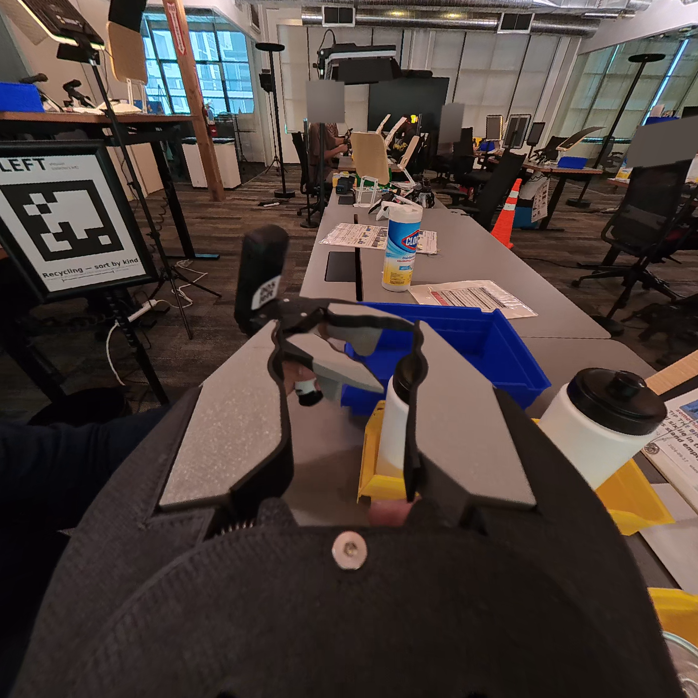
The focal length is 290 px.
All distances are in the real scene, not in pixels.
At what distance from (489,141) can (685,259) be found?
9.547ft

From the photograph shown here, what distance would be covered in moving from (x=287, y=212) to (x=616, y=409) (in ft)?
15.800

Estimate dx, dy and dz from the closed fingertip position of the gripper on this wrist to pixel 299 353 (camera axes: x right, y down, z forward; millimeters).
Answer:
(-42, 18, 102)

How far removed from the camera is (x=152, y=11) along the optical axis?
4623mm

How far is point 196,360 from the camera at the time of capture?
172.8 centimetres

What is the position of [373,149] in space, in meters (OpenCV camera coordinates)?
(0.131, -1.067, 1.568)

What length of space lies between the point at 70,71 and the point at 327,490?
5.864 m

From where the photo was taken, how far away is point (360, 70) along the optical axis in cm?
121.3

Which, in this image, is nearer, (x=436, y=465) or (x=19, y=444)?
(x=436, y=465)

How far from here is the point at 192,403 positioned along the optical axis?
0.277 feet

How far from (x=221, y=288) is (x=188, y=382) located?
1116 millimetres

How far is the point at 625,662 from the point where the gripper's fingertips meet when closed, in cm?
13.2

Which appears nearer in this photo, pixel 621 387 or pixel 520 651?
pixel 520 651

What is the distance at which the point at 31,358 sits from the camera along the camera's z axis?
3.548ft

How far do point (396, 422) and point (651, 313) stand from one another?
2923 millimetres

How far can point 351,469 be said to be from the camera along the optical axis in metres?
0.411

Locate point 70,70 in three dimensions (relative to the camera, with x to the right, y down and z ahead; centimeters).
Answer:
(-340.5, -340.5, 357.9)

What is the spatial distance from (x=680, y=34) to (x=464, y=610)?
8.808 metres

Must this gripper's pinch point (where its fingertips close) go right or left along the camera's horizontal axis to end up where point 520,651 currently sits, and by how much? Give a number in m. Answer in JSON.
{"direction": "right", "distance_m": 0.024}

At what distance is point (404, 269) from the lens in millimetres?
797

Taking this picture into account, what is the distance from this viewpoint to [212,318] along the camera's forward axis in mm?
2088

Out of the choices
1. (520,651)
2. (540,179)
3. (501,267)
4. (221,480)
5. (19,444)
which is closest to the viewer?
(520,651)

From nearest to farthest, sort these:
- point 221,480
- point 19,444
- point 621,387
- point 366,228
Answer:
point 221,480 < point 621,387 < point 19,444 < point 366,228

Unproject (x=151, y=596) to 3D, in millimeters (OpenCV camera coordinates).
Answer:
(-30, 37, 44)

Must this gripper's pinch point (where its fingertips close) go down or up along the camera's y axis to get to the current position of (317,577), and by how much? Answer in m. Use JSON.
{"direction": "down", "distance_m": 0.051}

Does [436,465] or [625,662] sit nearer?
[625,662]

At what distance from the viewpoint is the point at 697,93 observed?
484.9cm
